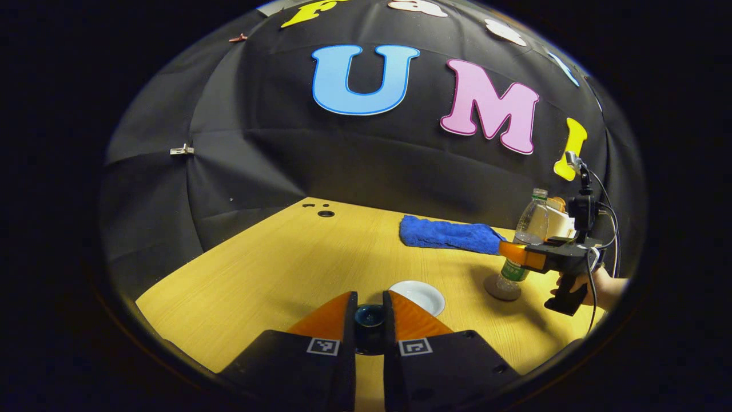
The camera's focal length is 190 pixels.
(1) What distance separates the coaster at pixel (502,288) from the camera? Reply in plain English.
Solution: From the viewpoint of this photo, the coaster at pixel (502,288) is 256 millimeters away.
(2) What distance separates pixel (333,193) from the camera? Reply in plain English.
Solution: From the viewpoint of this photo, pixel (333,193) is 678 millimeters away.
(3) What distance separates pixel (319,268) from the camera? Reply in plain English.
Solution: From the viewpoint of this photo, pixel (319,268) is 323 millimeters away.
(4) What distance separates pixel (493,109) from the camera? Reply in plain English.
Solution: From the viewpoint of this photo, pixel (493,109) is 375 millimeters away.
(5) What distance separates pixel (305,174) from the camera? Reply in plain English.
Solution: From the viewpoint of this photo, pixel (305,174) is 644 millimeters away.
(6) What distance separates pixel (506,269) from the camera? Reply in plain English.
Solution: From the viewpoint of this photo, pixel (506,269) is 248 millimeters away.
